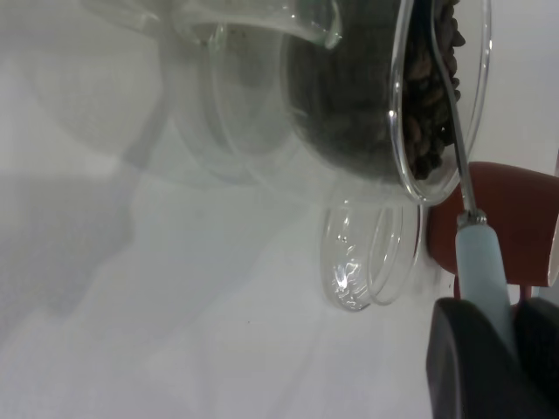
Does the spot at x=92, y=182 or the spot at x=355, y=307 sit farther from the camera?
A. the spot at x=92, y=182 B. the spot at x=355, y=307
B
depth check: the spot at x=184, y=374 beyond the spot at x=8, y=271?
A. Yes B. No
A
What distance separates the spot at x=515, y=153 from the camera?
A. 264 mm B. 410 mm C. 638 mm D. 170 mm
C
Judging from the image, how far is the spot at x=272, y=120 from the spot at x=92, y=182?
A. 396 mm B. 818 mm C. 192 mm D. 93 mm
D
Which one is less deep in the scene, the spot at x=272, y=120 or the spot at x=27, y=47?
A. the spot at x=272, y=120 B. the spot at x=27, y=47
B
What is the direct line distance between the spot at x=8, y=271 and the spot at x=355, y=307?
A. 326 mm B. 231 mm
B
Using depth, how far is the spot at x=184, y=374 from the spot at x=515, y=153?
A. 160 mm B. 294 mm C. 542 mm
C
